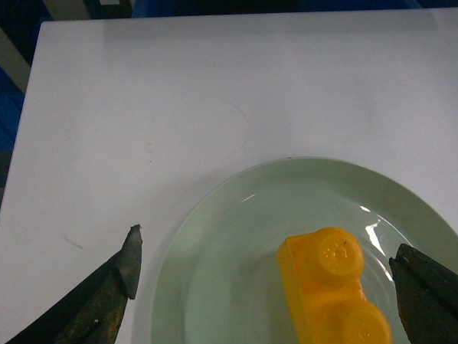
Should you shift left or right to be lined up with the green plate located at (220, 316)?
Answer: That's left.
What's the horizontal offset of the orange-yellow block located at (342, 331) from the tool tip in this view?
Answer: For the orange-yellow block located at (342, 331): 3.3 cm to the right.
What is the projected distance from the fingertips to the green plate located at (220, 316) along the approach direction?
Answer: About 3.5 cm.
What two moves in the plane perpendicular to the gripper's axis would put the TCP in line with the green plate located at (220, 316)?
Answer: To line the gripper up with the green plate located at (220, 316) in its own frame, it should move 1.7 cm to the left and 7.4 cm down.
